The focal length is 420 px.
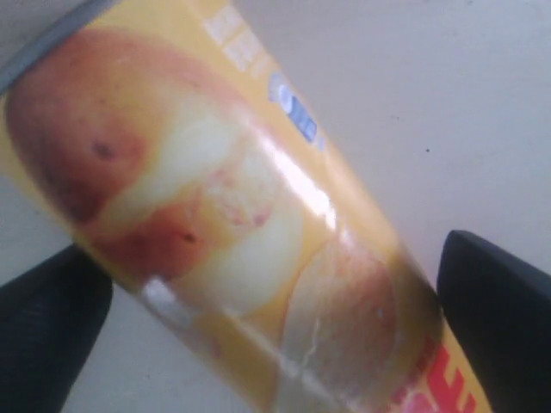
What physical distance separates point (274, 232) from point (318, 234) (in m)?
0.011

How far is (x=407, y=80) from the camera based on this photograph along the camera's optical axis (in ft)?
0.535

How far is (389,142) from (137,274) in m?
0.115

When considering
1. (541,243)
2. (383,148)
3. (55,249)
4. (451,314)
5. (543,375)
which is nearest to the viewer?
(543,375)

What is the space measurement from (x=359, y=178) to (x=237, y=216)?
0.092m

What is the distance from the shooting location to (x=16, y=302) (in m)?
0.081

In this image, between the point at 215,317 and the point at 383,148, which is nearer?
the point at 215,317

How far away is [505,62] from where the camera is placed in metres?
0.168

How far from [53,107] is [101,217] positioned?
21 mm

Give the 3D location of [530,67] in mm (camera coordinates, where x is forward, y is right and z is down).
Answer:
(170, 102, -48)

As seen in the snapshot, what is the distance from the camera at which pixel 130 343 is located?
15.8 cm

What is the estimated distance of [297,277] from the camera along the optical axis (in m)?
0.089

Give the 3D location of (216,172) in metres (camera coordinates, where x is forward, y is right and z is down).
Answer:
(0.080, -0.011, -0.003)

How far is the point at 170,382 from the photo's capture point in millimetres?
165

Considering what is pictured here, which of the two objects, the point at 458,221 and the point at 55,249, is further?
the point at 458,221

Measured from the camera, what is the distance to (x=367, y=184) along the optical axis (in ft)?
0.547

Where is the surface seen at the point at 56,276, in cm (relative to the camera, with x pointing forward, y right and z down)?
(9.2, -4.7, 1.9)

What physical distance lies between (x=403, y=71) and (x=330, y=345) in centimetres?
11.0

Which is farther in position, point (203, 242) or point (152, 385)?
point (152, 385)

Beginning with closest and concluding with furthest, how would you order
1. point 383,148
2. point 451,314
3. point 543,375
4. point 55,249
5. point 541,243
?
point 543,375 → point 451,314 → point 55,249 → point 383,148 → point 541,243

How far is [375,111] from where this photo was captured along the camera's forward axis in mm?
163

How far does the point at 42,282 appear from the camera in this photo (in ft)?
0.291

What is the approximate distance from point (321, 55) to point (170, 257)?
0.102 metres
